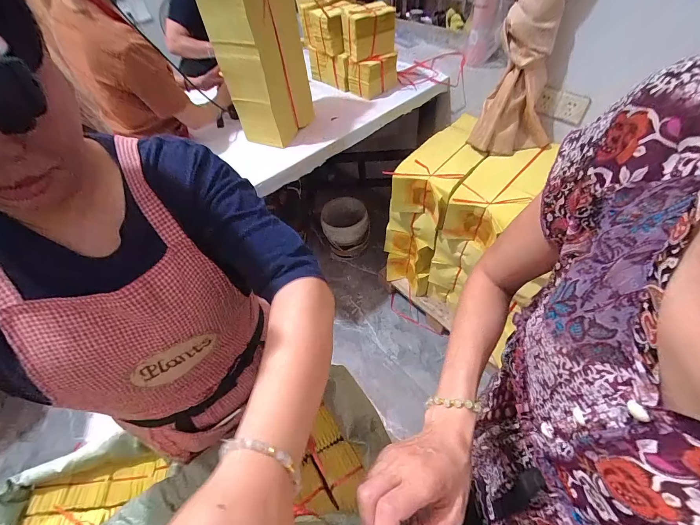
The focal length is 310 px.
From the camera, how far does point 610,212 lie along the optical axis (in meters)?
0.24

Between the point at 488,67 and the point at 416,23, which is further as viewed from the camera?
the point at 416,23

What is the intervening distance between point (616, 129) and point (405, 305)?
4.406 ft

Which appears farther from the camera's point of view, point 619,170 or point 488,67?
point 488,67

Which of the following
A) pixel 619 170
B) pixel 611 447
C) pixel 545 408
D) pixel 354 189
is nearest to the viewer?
pixel 611 447

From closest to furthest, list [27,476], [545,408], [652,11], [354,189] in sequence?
[545,408] < [652,11] < [27,476] < [354,189]

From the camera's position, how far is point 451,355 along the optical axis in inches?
14.98

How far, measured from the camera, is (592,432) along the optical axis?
8.89 inches

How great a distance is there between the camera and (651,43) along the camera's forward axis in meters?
0.87

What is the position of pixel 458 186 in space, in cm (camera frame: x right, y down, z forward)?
(35.9, -25.2, 103.2)

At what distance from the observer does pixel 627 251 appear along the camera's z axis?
0.22 metres

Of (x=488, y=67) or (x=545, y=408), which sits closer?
(x=545, y=408)

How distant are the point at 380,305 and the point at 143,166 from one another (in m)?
1.33

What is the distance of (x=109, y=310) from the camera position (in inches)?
13.40

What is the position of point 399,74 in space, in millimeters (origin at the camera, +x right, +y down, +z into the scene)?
(200, -757, 1252)

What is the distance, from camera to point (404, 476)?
263 millimetres

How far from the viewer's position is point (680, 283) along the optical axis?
0.581ft

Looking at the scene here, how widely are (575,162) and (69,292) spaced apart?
1.739ft

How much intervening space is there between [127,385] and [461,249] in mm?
1014

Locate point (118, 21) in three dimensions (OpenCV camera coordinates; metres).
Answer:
(-0.641, -0.668, 0.861)

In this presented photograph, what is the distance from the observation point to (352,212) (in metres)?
1.81

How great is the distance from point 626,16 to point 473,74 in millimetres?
426

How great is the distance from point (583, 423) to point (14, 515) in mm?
1441
